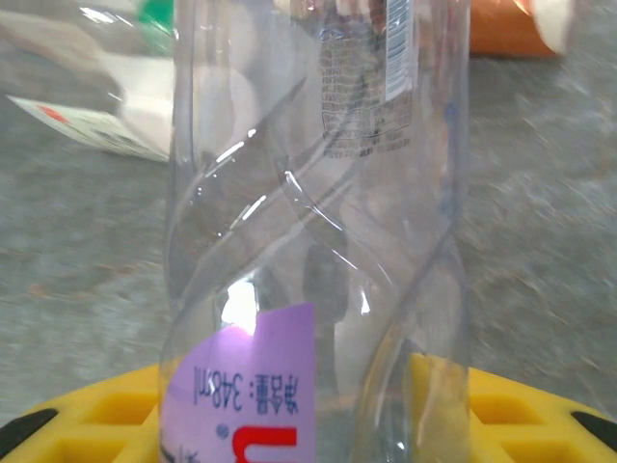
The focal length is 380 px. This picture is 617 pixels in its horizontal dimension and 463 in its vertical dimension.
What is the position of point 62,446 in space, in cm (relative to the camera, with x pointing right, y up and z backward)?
(-3.9, -3.4, -5.8)

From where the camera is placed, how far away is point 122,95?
0.600 feet

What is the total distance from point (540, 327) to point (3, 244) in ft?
1.018

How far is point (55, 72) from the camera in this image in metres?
0.237

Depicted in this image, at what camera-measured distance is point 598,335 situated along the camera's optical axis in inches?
5.44

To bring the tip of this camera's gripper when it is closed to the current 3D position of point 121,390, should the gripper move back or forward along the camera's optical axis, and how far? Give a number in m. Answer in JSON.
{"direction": "back", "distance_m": 0.022}

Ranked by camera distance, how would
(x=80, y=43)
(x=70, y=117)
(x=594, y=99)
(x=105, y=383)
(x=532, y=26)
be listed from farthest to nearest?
(x=80, y=43) > (x=70, y=117) > (x=594, y=99) > (x=532, y=26) > (x=105, y=383)

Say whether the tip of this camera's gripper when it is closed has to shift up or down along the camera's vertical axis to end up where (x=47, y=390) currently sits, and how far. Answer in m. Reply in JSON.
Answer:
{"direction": "down", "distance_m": 0.050}

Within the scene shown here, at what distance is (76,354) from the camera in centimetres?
19.9

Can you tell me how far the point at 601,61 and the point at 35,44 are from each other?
318 millimetres

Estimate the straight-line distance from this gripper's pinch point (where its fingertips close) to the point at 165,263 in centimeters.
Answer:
13.6

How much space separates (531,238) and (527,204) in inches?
0.63

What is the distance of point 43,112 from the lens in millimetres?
203

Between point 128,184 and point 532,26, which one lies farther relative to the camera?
point 128,184

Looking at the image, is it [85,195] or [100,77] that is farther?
[85,195]

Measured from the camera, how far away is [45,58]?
9.26 inches

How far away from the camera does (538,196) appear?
0.532 feet

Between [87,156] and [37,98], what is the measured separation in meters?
0.061

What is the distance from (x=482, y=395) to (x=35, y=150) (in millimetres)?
322

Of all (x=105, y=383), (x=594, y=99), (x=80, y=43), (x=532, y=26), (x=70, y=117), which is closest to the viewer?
(x=105, y=383)

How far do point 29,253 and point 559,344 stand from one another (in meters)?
0.290

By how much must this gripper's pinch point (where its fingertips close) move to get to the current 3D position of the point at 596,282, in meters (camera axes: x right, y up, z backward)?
(0.110, 0.014, -0.051)

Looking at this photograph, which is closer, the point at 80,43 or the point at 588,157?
the point at 588,157

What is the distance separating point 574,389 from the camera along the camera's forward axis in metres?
0.134

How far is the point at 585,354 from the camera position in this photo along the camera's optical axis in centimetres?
13.7

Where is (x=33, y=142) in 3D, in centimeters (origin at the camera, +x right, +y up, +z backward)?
(-20.7, 6.4, -27.7)

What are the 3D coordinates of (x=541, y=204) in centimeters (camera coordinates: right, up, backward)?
(9.8, 1.0, -16.1)
